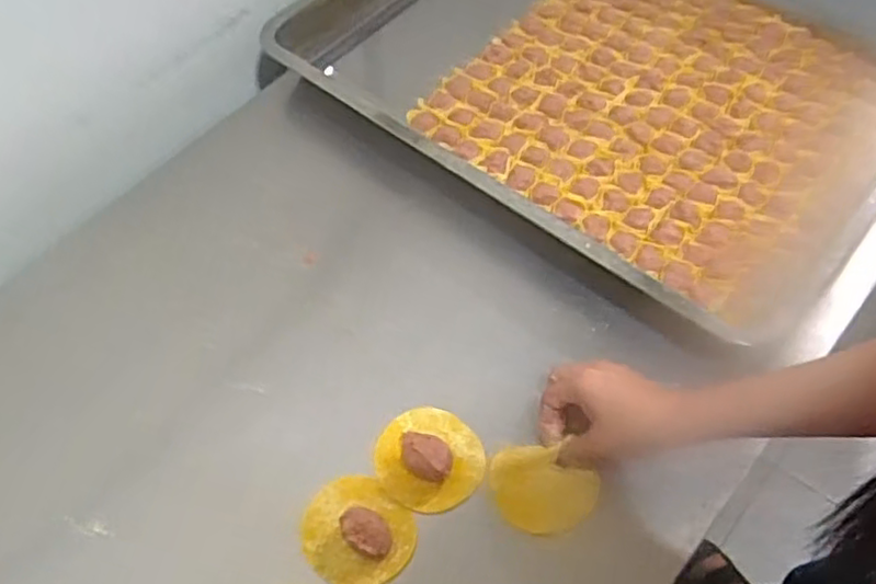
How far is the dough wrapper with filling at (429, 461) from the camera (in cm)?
56.5
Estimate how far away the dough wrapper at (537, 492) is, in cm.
55.3
